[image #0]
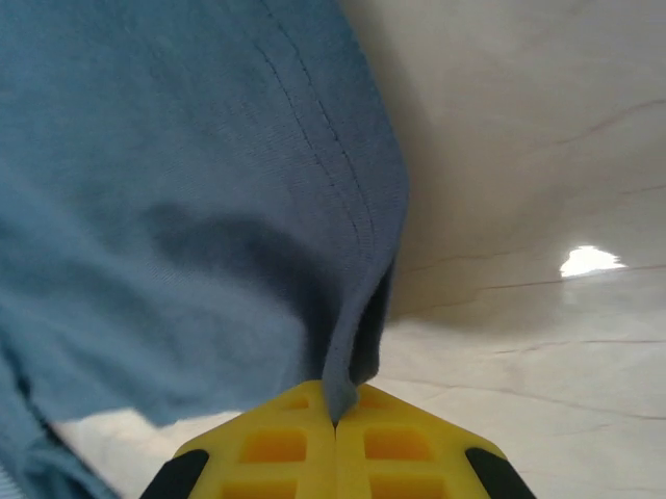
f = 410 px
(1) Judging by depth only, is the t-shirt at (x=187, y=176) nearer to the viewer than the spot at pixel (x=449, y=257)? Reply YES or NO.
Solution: NO
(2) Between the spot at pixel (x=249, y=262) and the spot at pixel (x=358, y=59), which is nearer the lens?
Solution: the spot at pixel (x=358, y=59)
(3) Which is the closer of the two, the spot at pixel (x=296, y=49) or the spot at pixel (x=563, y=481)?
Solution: the spot at pixel (x=296, y=49)
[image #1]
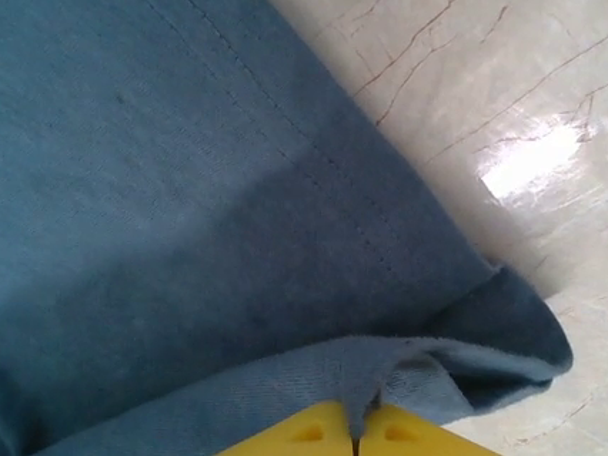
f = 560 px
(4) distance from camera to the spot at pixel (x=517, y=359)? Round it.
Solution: about 5 inches
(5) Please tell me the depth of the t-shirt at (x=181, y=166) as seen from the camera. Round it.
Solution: about 5 inches
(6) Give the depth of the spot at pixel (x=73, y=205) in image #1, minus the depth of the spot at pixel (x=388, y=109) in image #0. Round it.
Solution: 2 inches
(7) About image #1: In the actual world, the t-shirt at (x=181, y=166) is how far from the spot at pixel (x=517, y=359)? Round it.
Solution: about 3 inches
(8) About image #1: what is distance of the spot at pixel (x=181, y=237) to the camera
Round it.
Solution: about 5 inches
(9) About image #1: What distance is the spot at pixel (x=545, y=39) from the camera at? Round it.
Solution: about 4 inches
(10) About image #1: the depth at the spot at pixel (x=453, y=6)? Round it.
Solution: about 4 inches
